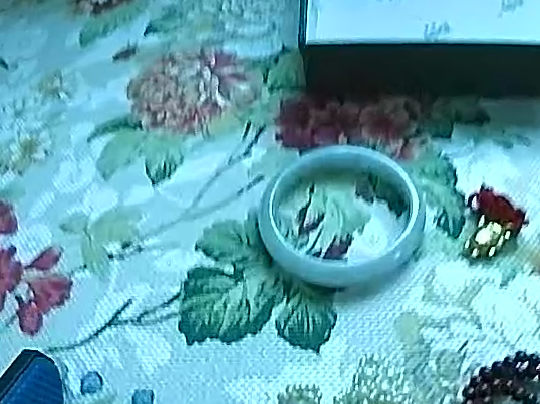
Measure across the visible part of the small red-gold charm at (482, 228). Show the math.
Actual size ≈ 2.9 cm
Edges: (465, 253), (506, 197)
Size in pixels = √((506 - 465)² + (253 - 197)²) = 69 px
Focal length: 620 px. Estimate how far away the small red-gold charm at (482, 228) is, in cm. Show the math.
Distance from the camera = focal length · actual size / size in pixels = 620 · 2.9 / 69 = 26.1 cm
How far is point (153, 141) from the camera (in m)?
0.301
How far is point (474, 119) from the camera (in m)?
0.297
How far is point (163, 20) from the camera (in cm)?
37.0
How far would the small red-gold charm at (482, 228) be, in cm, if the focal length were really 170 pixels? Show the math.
Distance from the camera = focal length · actual size / size in pixels = 170 · 2.9 / 69 = 7.1 cm
